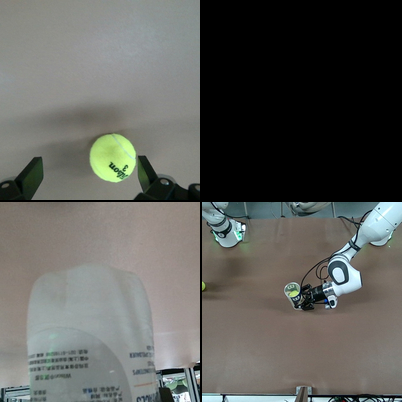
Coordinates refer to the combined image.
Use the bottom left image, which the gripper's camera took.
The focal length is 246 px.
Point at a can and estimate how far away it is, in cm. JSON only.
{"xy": [88, 368], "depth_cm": 10.2}
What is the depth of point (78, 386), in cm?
10.0
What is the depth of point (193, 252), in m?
0.270
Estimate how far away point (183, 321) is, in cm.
52.1
